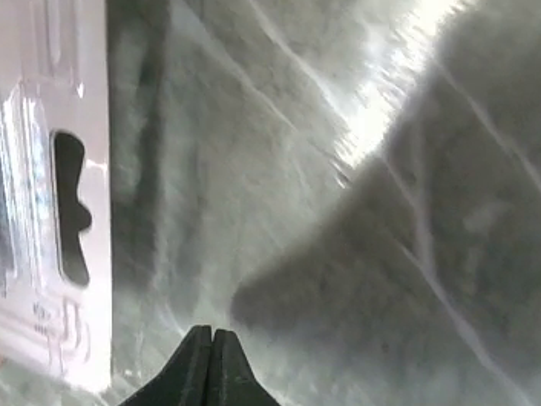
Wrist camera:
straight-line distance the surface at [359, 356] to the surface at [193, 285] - 4.8 centimetres
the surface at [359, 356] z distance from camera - 14.6 centimetres
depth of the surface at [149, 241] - 16.1 centimetres
